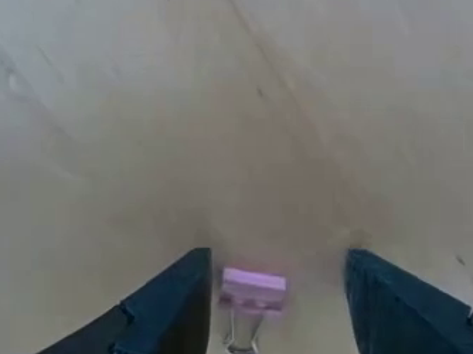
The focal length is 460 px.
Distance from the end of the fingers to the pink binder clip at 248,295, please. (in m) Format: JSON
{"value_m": 0.01}
